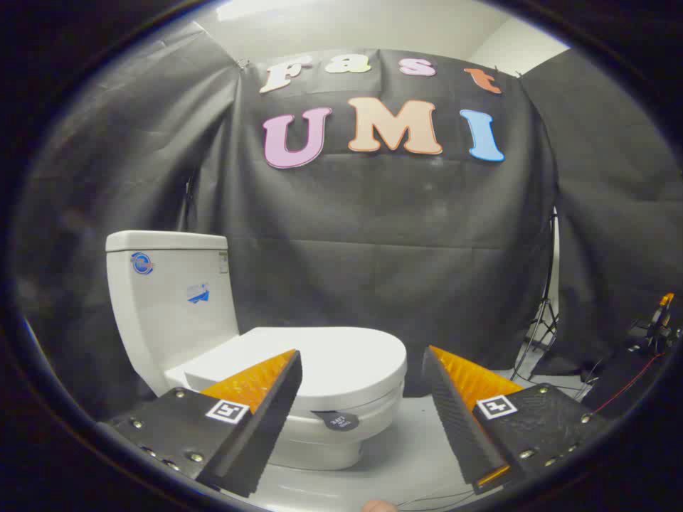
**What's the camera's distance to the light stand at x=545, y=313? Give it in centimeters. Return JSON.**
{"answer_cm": 81.1}

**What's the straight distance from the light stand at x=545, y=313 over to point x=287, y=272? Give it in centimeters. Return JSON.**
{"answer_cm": 125.8}

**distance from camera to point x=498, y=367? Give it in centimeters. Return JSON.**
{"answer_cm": 78.5}

